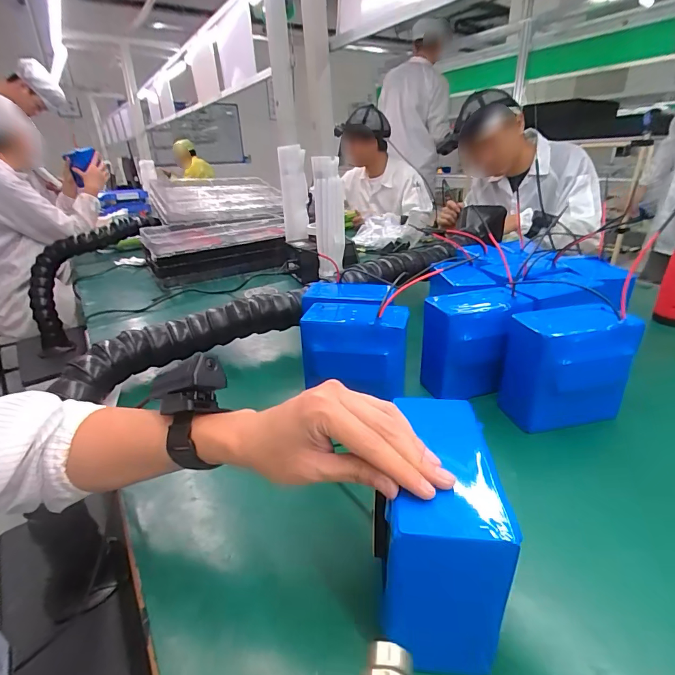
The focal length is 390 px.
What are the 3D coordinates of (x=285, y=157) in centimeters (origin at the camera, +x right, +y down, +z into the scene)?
(-13.9, -48.0, 104.9)

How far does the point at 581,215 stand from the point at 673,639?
1.05 meters

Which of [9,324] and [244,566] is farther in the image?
[9,324]

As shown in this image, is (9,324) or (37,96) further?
(37,96)

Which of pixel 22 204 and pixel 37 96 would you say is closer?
pixel 22 204

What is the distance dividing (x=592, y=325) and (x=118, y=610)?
787mm

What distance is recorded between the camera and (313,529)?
40.7cm

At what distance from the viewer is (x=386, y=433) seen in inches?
10.46

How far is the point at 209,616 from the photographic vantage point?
0.33 metres

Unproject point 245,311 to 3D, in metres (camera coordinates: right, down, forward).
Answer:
(-0.167, -0.047, 0.714)

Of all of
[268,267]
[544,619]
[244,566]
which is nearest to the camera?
[244,566]

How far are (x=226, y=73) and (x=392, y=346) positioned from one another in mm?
1435

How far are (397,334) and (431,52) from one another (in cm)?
241.0

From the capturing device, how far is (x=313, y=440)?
0.28m

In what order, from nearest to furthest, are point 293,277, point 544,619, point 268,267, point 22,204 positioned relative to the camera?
point 544,619, point 293,277, point 268,267, point 22,204

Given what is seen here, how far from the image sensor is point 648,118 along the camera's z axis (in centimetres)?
198.0

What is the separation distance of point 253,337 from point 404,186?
135.0cm

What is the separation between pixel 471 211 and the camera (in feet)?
3.54

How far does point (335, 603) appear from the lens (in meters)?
0.33

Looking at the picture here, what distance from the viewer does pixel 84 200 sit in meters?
1.66

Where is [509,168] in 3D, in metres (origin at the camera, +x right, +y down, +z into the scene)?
(0.559, -0.551, 1.270)

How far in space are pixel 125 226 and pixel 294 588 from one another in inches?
56.90

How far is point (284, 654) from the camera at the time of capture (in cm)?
30.5
